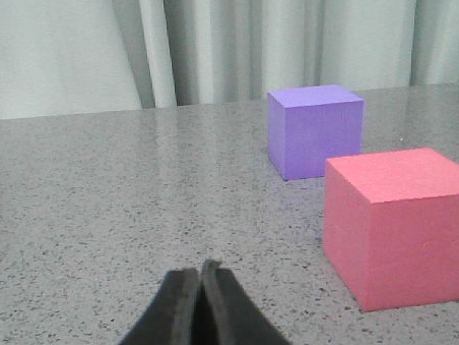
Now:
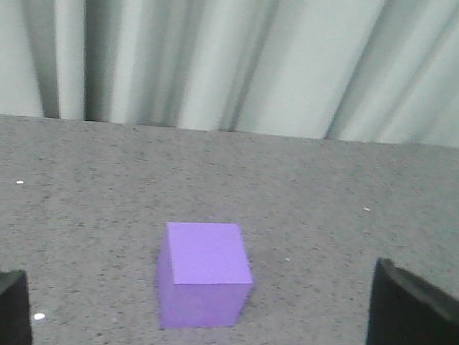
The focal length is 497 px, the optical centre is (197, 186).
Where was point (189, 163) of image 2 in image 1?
hidden
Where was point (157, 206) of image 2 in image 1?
[254, 131]
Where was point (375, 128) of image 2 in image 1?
[458, 67]
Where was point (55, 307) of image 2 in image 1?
[172, 181]
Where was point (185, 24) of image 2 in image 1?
[250, 3]
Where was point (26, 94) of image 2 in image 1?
[126, 88]
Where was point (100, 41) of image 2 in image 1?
[180, 33]
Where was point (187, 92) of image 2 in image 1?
[264, 66]
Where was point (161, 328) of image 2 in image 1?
[278, 180]
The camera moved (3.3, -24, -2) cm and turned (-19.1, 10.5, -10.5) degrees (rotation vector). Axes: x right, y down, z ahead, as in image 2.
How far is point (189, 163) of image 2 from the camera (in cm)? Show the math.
Match in image 1: hidden, so can't triangulate
Depth ≈ 55.3 cm
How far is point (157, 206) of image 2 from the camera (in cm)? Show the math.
Match in image 1: (254, 131)
Lens distortion: small
Corrected for the turn = (254, 131) rotated by (19.1, -10.5, 10.5) degrees = (190, -44)
Parallax in y = -44 − 206 = -250 px
Pixels from centre = -44 − 186 = -230 px
Depth = (focal length × move down − pixels from centre × move ahead) ÷ parallax = (497 × (-24) − (-230) × (-2)) ÷ (-250) = (-11928 − 460) ÷ (-250) = -12388 ÷ (-250) = 49.6 cm
